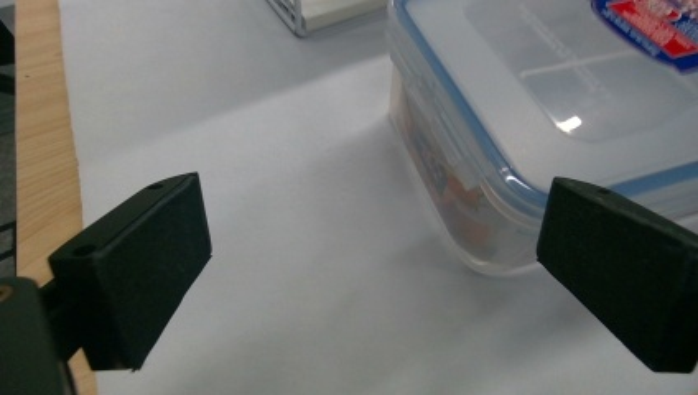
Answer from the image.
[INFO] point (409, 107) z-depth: 18.6 centimeters.
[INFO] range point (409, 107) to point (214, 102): 11.7 centimeters.
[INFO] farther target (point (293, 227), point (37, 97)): Point (37, 97).
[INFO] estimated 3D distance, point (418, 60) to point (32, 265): 19.3 centimeters.
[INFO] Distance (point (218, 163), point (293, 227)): 5.8 centimeters.
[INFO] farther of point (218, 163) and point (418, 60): Point (218, 163).
